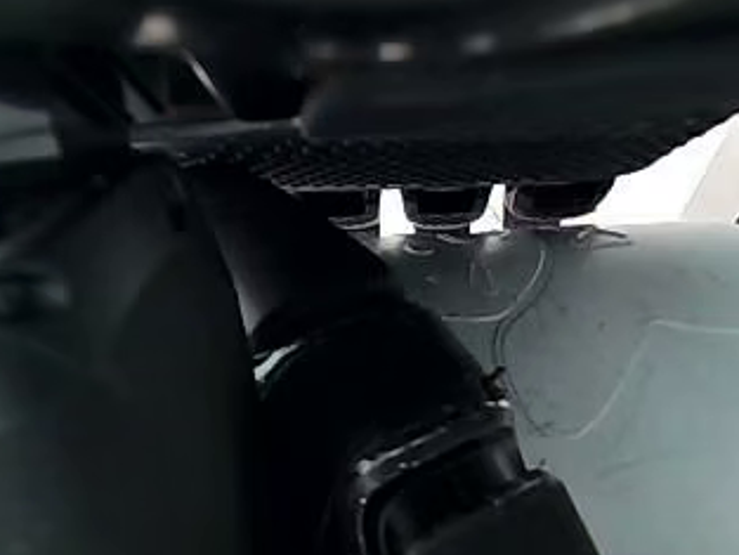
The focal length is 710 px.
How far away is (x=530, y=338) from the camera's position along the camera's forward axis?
0.09m

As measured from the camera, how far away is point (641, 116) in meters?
0.06

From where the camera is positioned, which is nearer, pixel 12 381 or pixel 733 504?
pixel 12 381

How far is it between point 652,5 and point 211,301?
0.04m

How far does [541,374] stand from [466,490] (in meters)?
0.03

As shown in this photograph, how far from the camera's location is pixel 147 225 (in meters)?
0.06

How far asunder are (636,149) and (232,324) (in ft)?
0.15

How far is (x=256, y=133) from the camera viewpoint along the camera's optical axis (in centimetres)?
6.9

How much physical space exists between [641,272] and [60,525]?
7.8cm

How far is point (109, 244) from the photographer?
0.172 ft

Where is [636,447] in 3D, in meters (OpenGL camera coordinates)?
(0.034, -0.022, -0.088)

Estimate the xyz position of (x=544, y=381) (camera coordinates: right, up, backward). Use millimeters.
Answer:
(21, -13, -86)

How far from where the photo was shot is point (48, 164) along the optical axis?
5.4cm

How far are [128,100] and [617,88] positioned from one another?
1.51 inches

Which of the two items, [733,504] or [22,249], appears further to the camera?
[733,504]

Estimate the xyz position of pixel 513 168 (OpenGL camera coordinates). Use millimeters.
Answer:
(15, 11, -78)

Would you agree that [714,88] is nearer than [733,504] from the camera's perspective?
Yes

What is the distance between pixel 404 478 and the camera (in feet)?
0.21

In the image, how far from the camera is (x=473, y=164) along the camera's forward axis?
0.08 m

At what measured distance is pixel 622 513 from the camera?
87 millimetres
